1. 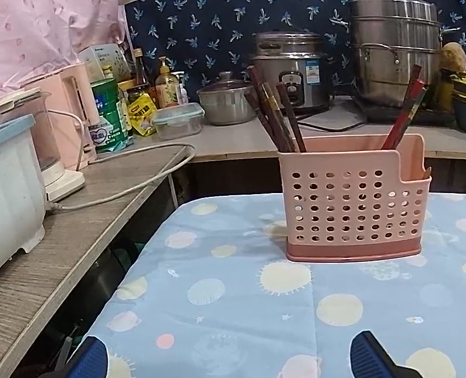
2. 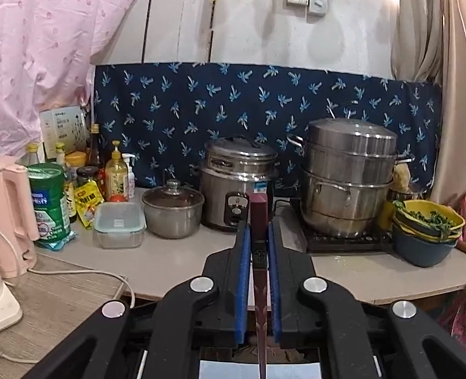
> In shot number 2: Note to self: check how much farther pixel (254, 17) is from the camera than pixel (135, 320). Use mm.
Approx. 953mm
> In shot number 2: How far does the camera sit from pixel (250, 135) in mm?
Approx. 1066mm
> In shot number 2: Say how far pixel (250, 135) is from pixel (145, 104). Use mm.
Approx. 423mm
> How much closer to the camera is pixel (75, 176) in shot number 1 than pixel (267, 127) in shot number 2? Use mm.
448mm
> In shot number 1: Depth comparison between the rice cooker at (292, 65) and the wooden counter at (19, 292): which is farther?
The rice cooker
